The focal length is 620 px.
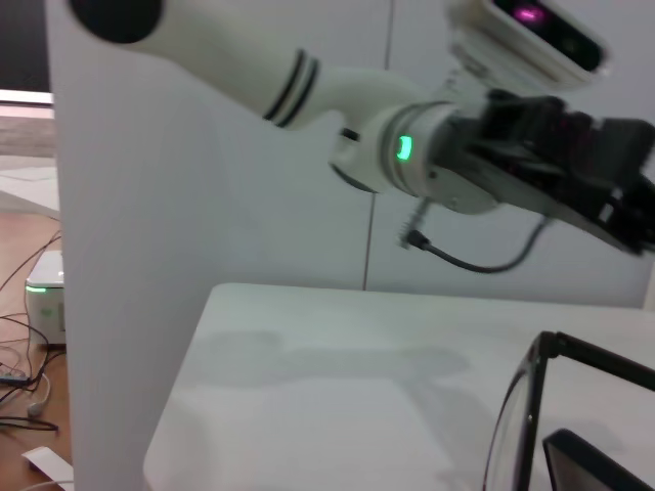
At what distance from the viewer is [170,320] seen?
745 millimetres

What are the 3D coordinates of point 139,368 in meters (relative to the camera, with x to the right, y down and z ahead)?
(-0.234, 0.147, 0.750)

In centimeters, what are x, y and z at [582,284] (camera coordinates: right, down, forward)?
(34.7, 5.3, 87.3)

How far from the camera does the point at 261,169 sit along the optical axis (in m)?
0.72

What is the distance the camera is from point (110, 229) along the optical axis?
27.91 inches

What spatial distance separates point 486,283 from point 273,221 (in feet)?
1.00

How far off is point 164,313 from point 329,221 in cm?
22.5

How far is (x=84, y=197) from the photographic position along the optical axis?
27.32 inches

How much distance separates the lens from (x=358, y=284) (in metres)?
0.79

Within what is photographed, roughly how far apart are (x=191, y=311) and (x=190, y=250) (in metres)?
0.07

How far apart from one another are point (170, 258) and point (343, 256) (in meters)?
0.21

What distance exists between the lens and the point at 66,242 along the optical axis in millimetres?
706

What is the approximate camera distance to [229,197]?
72.0 cm

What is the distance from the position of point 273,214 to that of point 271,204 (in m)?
0.01

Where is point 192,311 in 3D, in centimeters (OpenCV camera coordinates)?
(-17.0, 7.8, 74.5)

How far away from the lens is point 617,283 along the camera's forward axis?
883 millimetres

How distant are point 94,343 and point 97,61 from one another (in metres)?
0.32

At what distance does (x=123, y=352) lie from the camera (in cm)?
74.5
